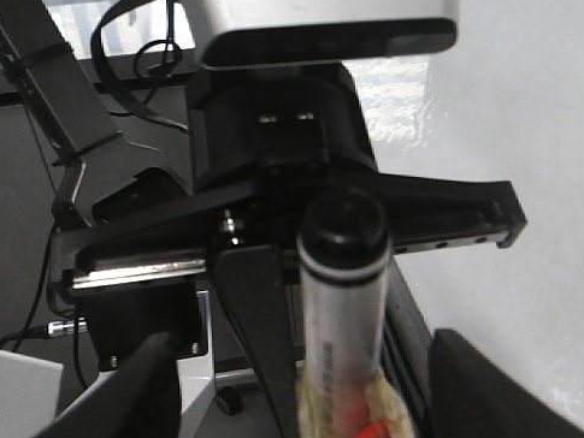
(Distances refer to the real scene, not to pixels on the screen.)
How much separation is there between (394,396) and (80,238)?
0.108 metres

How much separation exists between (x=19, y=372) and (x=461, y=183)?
15.7 cm

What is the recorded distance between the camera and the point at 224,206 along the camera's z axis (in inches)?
6.83

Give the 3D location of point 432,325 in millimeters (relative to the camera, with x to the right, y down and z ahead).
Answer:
(93, 70, 387)

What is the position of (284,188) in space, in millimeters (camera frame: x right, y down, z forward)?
(-2, -9, 172)

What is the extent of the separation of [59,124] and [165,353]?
36.4 cm

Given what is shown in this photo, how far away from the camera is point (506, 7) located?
1.624 feet

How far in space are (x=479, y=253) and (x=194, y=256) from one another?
0.251 meters

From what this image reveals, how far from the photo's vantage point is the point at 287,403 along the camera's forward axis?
0.184m

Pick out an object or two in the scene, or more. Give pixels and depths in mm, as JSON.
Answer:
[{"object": "capped marker", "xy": [342, 299], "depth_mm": 119}]

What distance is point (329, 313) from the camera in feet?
0.406

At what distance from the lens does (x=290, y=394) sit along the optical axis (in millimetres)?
182

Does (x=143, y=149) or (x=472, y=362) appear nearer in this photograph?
(x=472, y=362)

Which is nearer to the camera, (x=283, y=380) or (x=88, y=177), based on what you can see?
(x=283, y=380)

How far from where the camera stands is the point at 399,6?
0.141 metres

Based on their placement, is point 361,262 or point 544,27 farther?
point 544,27

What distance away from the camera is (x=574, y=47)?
407mm

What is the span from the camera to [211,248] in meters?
0.179
